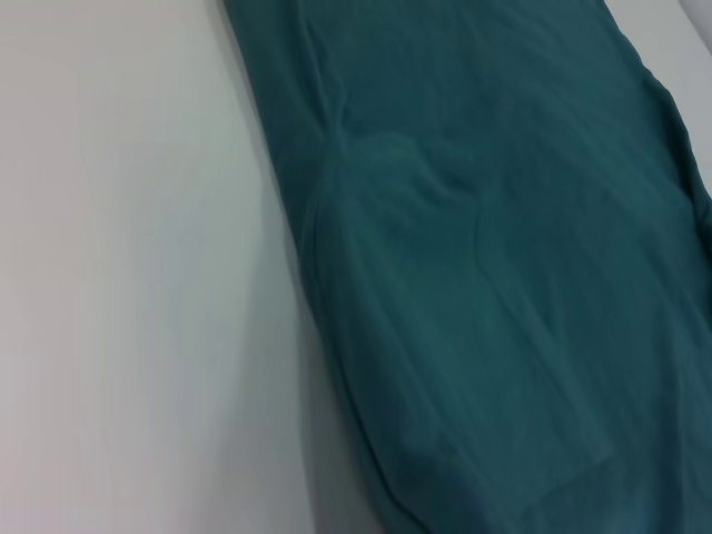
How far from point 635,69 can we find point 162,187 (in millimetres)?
554

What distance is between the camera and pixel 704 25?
93.6 cm

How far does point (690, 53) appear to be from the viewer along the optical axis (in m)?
0.844

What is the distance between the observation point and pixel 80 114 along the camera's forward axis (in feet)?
0.774

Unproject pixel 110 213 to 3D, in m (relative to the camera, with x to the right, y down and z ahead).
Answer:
(-0.078, -0.019, 0.223)

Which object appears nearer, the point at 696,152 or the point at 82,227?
the point at 82,227

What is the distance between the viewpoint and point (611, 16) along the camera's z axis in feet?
2.299

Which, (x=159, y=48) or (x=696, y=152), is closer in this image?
(x=159, y=48)

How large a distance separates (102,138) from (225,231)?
0.171 ft

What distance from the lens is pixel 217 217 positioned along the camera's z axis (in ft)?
0.818

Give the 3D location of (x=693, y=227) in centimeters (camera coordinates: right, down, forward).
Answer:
(26.8, -3.3, 53.2)

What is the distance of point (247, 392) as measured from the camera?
22.0 cm

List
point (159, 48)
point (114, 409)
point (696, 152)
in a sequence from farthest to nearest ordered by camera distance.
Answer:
point (696, 152) → point (159, 48) → point (114, 409)

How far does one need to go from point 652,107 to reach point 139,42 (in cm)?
50.6

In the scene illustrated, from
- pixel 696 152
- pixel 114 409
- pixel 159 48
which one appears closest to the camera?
pixel 114 409

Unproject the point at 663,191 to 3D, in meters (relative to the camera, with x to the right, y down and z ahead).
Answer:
(0.244, -0.061, 0.531)

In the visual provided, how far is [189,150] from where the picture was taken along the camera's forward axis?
0.258 m

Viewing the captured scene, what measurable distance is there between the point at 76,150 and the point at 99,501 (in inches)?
4.51

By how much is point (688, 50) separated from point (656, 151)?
0.363 meters

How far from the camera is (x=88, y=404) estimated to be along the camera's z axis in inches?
7.39

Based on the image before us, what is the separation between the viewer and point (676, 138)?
1.995ft

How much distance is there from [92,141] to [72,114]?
1.2 centimetres

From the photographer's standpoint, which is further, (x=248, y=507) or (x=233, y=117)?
(x=233, y=117)
